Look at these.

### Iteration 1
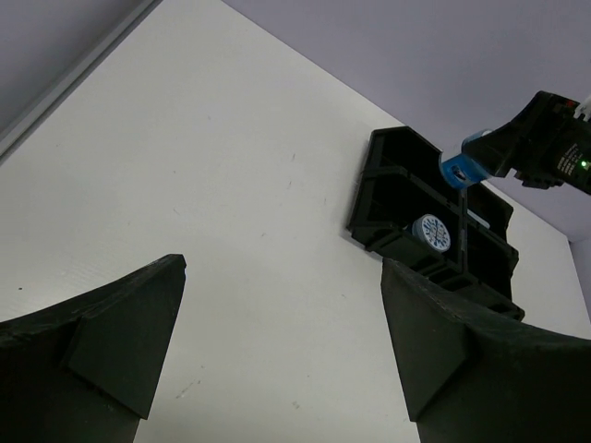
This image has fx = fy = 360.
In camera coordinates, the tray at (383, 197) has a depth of 24.2 inches.
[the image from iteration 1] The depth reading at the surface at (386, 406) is 18.4 inches.
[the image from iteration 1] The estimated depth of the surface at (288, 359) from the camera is 17.0 inches.

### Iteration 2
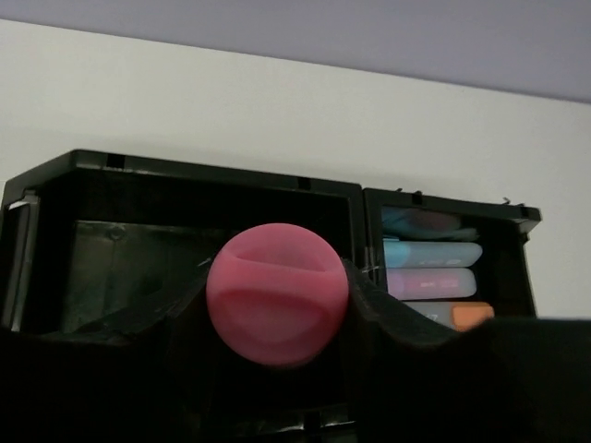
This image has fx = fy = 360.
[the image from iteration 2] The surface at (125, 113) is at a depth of 9.6 inches.
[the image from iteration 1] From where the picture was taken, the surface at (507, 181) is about 34.2 inches away.
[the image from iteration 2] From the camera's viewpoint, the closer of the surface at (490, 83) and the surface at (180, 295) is the surface at (180, 295).
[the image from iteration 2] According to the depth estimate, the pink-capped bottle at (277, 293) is 4.2 inches from the camera.
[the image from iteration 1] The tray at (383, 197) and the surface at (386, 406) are 12.6 inches apart.
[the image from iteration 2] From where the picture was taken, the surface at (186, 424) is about 4.1 inches away.
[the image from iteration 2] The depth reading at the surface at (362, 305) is 3.8 inches.
